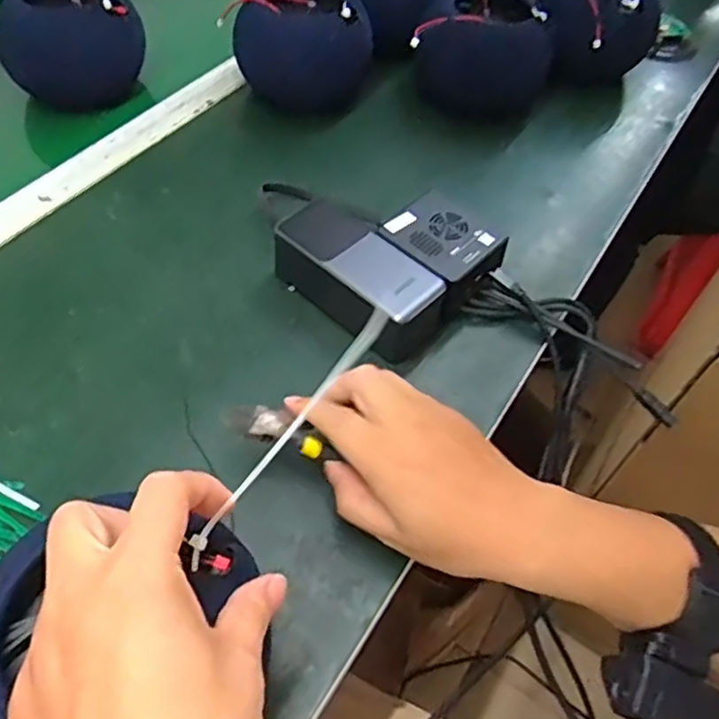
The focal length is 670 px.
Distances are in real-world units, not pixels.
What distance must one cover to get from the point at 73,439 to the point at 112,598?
0.227 metres

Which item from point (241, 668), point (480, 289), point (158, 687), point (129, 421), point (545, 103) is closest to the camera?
point (158, 687)

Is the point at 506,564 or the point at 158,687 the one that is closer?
the point at 158,687

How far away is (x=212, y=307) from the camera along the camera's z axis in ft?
1.651

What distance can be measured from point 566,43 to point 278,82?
29.6cm

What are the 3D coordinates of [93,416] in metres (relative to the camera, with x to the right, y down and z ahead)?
(-0.177, 0.037, 0.445)

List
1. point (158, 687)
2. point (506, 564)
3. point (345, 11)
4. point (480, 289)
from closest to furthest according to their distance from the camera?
point (158, 687) < point (506, 564) < point (480, 289) < point (345, 11)

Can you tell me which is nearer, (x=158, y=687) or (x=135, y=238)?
(x=158, y=687)

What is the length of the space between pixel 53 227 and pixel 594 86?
1.806ft

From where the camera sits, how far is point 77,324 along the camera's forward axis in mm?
482

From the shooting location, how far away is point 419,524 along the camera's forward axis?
36.7 centimetres

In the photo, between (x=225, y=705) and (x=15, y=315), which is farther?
(x=15, y=315)

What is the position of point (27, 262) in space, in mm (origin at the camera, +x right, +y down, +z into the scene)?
(-261, -76, 516)

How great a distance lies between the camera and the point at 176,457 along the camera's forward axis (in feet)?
1.416

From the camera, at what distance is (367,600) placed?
39.3cm

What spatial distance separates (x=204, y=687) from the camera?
0.228 m

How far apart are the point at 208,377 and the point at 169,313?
68mm

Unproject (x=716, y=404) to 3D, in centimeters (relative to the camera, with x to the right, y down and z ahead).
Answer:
(31.2, 3.8, 60.2)

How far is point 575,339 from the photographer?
0.513 meters

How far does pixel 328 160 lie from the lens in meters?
0.614

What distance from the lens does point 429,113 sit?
2.134 feet

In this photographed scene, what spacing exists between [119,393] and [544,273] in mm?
344

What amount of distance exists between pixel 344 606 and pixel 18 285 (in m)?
0.336
